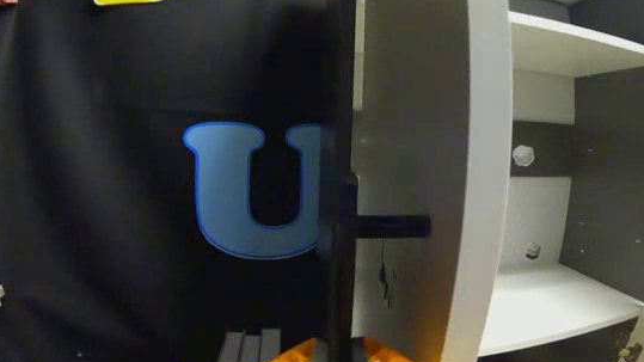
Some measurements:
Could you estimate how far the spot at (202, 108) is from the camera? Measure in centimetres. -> 57.0
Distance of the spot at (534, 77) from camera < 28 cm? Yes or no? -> No
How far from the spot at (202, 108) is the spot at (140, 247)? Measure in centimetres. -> 28.9
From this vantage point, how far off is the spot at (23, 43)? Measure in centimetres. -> 50.8
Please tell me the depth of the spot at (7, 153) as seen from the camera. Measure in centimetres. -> 54.2
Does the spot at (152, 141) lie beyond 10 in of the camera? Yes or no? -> Yes
